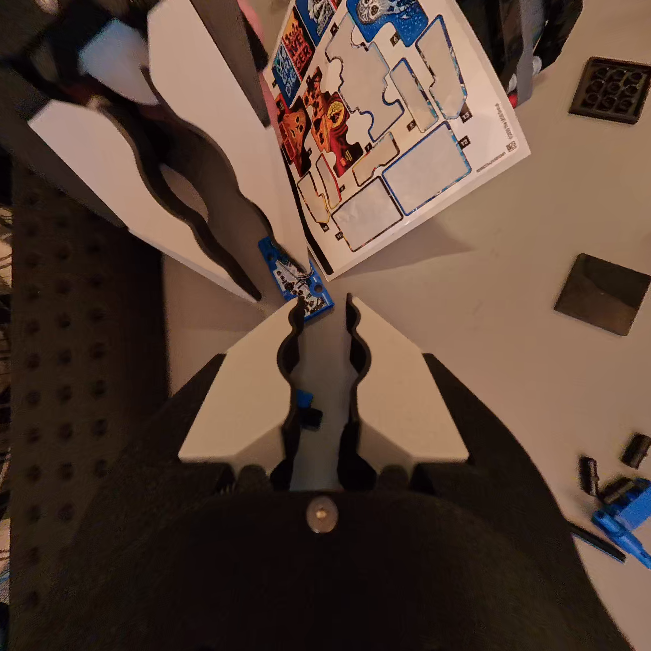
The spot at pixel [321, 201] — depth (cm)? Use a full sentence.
The spot at pixel [321, 201] is at a depth of 15.4cm.

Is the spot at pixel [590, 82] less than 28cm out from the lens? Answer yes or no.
yes

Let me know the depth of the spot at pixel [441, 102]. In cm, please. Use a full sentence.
The z-distance from the camera to the spot at pixel [441, 102] is 11.2cm.

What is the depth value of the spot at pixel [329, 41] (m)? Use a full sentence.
In camera coordinates, the spot at pixel [329, 41] has a depth of 0.136m.

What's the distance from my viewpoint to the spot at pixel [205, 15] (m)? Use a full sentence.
Looking through the camera, the spot at pixel [205, 15] is about 0.086m away.

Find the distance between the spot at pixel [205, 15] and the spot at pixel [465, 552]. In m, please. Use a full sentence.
The distance from the spot at pixel [205, 15] to the spot at pixel [465, 552] is 0.153m.

